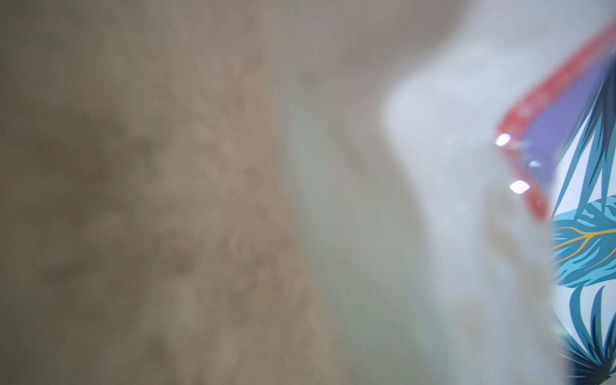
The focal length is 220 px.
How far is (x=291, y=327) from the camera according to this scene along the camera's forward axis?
0.076 m

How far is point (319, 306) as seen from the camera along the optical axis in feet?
0.291

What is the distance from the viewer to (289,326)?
7.6 centimetres
